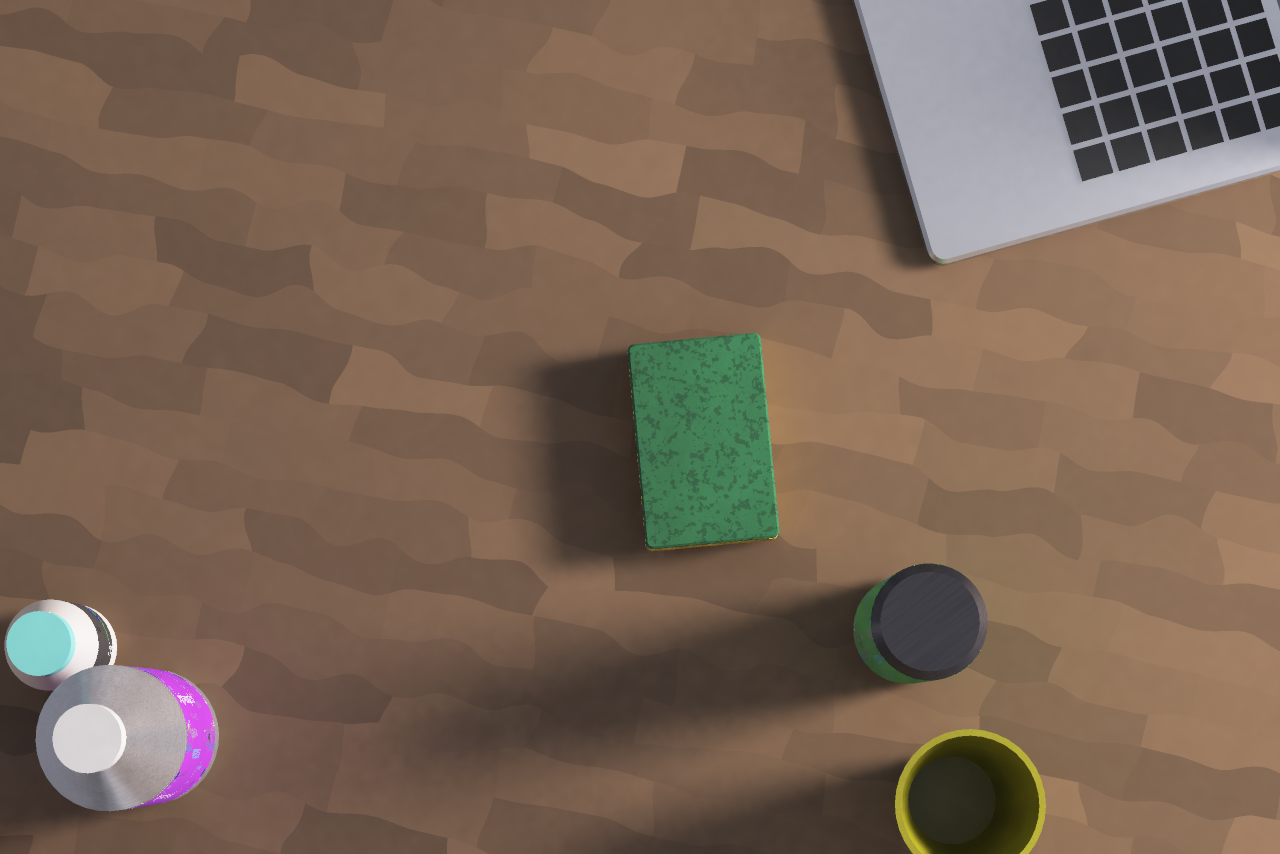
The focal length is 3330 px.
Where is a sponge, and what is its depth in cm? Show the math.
Position in the image: (703, 442)
Edges: (693, 338), (713, 545)
Size in the image = √((713 - 693)² + (545 - 338)²) = 208 px
Actual size ≈ 10.1 cm
Depth = focal length × actual size / size in the image = 3330 × 10.1 / 208 = 161.7 cm
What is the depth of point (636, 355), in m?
1.62
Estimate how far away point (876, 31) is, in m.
1.65
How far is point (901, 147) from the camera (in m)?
1.65
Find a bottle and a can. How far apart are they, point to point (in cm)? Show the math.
Bottle: pixel (126, 737), depth ≈ 146.4 cm
Can: pixel (921, 624), depth ≈ 150.5 cm
Offset across the image ≈ 35.6 cm
Depth offset = 150.5 - 146.4 = 4.1 cm
Straight-line distance = √(offset across the image² + depth offset²) = √(35.6² + 4.1²) = 35.8 cm
